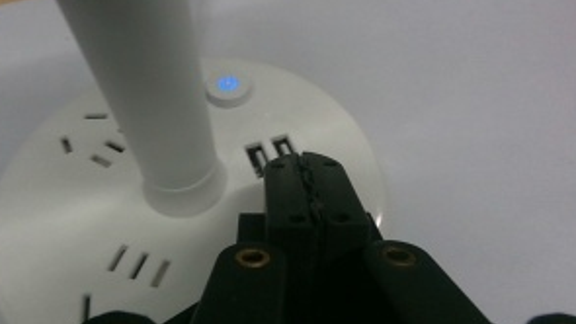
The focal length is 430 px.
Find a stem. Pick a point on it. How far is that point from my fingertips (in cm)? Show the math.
Where the fingertips would meet: at (296, 204), depth ≈ 11.4 cm
Stem: at (141, 59), depth ≈ 7.8 cm
Ahead = object depth - fingertip depth = 7.8 - 11.4 = -3.6 cm
Right of the fingertips ≈ -3.1 cm
Down from the fingertips ≈ -2.9 cm
Straight-line distance = sqrt(ahead^2 + right^2 + down^2) = sqrt((-3.6)^2 + (-3.1)^2 + (-2.9)^2) = 5.6 cm
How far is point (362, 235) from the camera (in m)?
0.08
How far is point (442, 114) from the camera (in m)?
0.18
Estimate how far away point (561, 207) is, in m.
0.15
